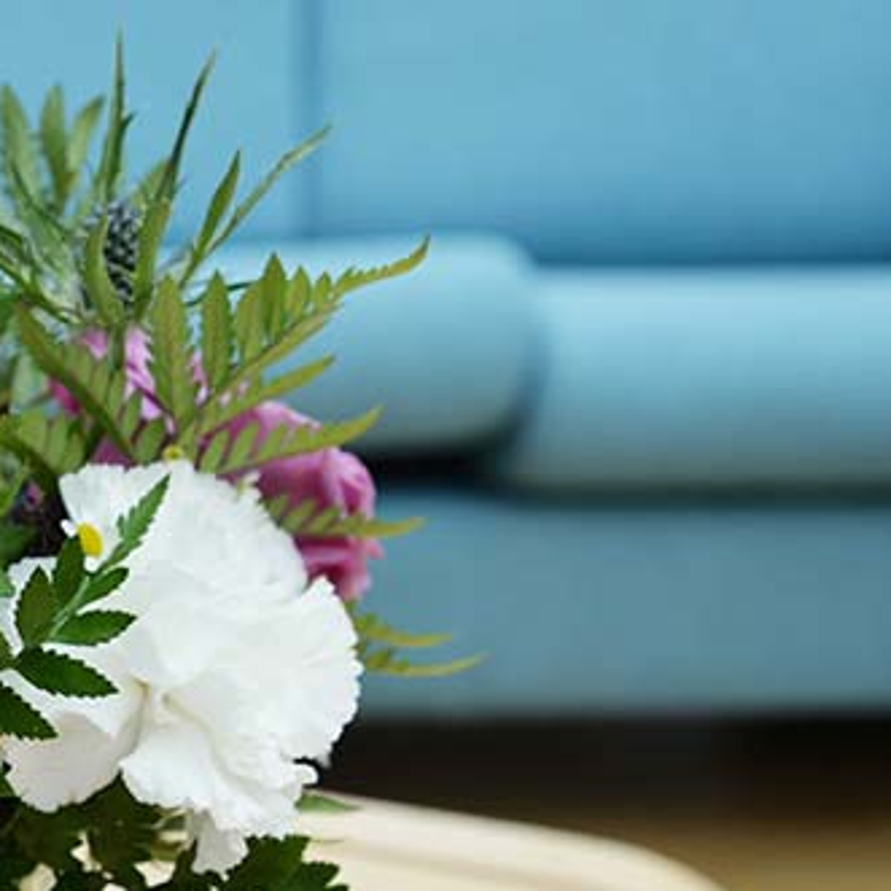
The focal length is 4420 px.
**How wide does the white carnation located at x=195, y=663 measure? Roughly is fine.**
Approximately 78 mm

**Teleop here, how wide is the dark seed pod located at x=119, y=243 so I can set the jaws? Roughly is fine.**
Approximately 12 mm

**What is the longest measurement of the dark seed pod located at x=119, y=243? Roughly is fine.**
Approximately 21 mm

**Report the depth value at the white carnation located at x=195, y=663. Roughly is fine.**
Approximately 844 mm

